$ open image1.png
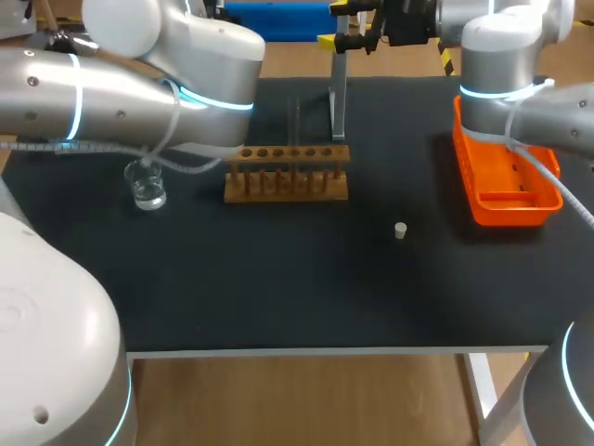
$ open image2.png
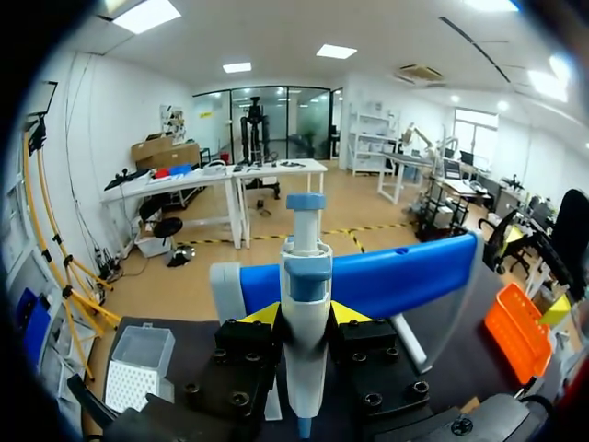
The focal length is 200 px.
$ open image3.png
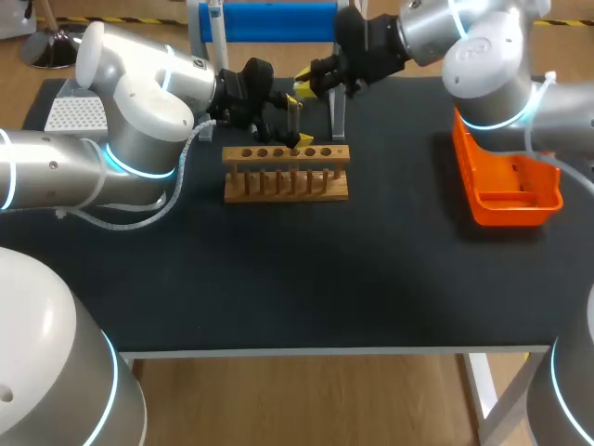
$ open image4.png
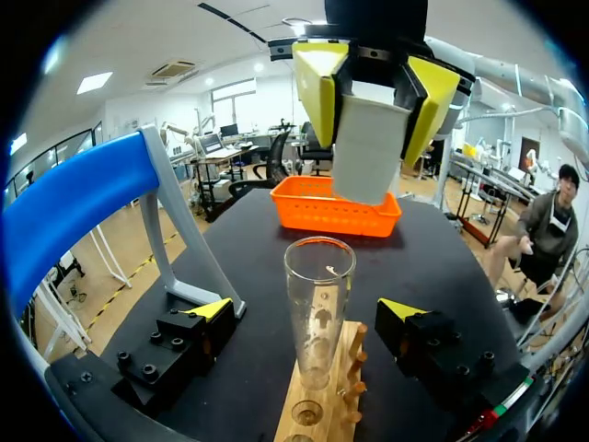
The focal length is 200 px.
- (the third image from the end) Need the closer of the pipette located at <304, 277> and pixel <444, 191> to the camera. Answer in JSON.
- {"result": "pipette located at <304, 277>"}
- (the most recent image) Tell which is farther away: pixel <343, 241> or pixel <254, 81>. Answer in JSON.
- {"result": "pixel <254, 81>"}
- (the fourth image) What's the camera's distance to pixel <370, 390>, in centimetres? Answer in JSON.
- {"result_cm": 16}
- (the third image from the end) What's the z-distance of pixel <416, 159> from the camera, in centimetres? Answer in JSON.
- {"result_cm": 273}
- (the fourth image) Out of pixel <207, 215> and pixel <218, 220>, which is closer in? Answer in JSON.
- {"result": "pixel <218, 220>"}
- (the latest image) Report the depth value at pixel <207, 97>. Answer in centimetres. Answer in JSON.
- {"result_cm": 470}
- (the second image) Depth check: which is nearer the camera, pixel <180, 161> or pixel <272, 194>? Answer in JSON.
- {"result": "pixel <180, 161>"}
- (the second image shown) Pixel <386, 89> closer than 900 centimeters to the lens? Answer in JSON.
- {"result": true}
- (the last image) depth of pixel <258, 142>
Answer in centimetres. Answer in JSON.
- {"result_cm": 489}
